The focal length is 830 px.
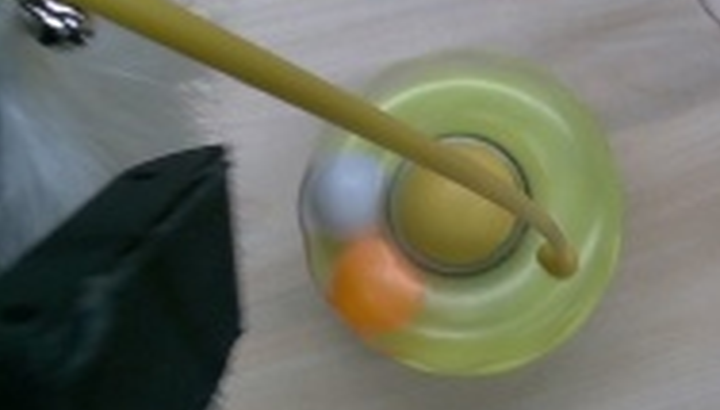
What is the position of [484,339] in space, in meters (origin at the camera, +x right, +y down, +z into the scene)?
(0.033, 0.035, 0.220)

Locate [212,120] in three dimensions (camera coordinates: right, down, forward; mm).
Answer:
(-48, -29, 289)

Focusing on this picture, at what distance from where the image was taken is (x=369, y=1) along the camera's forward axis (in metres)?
0.291

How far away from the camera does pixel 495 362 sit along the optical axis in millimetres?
224

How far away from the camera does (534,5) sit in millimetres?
286

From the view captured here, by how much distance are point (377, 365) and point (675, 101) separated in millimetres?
134

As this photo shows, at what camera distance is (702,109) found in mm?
273

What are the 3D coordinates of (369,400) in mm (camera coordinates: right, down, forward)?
(4, 61, 267)

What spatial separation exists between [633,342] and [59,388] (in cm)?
22.6

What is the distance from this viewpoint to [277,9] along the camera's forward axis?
294mm

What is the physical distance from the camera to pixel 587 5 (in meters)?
0.284

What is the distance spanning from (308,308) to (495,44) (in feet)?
0.358

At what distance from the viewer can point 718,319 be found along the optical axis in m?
0.260

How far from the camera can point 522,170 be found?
218mm

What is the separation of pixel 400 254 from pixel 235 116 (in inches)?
3.78

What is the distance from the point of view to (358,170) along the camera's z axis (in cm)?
22.4
